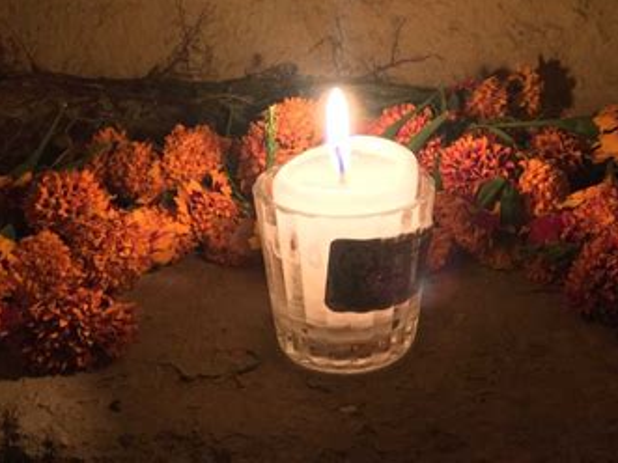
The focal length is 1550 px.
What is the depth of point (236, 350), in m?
0.612
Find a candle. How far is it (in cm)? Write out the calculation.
Pixel: (344, 247)
Edge pixels: (340, 94), (344, 370)
Size in pixels = √((344 − 340)² + (370 − 94)²) = 276 px
True size ≈ 10.4 cm
Depth = focal length × true size / size in pixels = 1550 × 10.4 / 276 = 58.4 cm
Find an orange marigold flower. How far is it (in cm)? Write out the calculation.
Pixel: (77, 331)
Edge pixels: (23, 346), (135, 316)
Size in pixels = √((135 − 23)² + (346 − 316)²) = 116 px
True size ≈ 4.4 cm
Depth = focal length × true size / size in pixels = 1550 × 4.4 / 116 = 58.8 cm
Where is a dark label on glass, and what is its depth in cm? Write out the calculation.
Pixel: (374, 271)
Edge pixels: (327, 290), (426, 251)
Size in pixels = √((426 − 327)² + (290 − 251)²) = 106 px
True size ≈ 4.0 cm
Depth = focal length × true size / size in pixels = 1550 × 4.0 / 106 = 58.5 cm
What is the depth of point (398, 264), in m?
0.583
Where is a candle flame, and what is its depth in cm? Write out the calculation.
Pixel: (338, 129)
Edge pixels: (335, 88), (342, 176)
Size in pixels = √((342 − 335)² + (176 − 88)²) = 88 px
True size ≈ 3.4 cm
Depth = focal length × true size / size in pixels = 1550 × 3.4 / 88 = 59.9 cm
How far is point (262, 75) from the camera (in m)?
0.746
